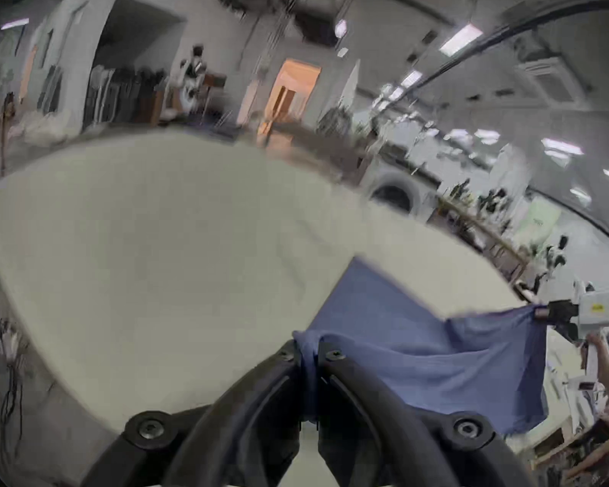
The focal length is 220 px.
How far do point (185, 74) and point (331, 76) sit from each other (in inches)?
166.57

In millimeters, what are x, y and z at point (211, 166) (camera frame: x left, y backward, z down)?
(287, -607, -239)

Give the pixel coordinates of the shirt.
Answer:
(434, 365)

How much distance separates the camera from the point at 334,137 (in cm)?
163.9

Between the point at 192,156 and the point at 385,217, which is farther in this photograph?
the point at 385,217

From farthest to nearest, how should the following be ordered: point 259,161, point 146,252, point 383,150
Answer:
point 383,150
point 259,161
point 146,252

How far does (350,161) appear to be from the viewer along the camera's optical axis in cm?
164.5

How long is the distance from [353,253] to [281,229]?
0.177m

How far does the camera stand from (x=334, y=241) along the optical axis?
515 mm

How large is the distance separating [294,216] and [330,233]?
0.099 metres

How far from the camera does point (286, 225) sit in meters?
0.489

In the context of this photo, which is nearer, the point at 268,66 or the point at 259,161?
the point at 259,161

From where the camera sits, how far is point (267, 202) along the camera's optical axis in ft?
1.797

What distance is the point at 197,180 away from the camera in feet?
1.633

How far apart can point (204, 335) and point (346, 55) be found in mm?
7160

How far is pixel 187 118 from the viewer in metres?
2.803

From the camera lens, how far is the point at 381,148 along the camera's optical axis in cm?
144.5

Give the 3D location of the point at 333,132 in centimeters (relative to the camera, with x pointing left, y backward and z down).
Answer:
(-23.5, -163.2, -91.4)
